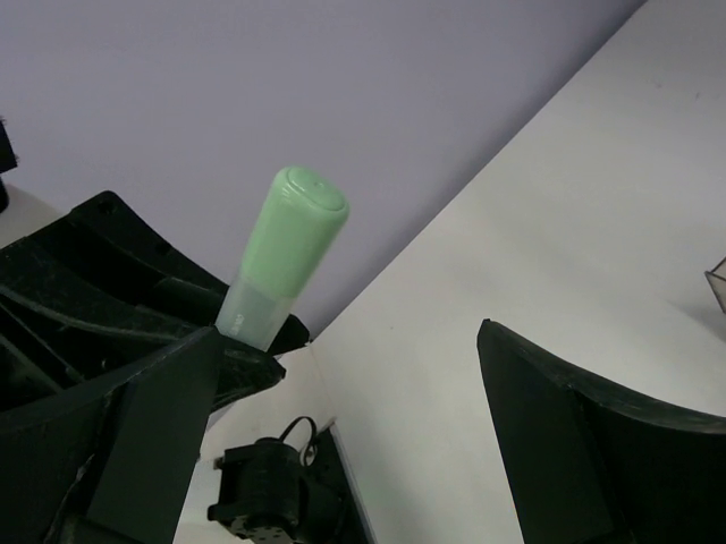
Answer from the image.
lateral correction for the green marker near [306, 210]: left 12 millimetres
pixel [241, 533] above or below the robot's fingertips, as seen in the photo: below
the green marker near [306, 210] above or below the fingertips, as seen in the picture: above
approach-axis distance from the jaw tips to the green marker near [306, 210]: 17 millimetres
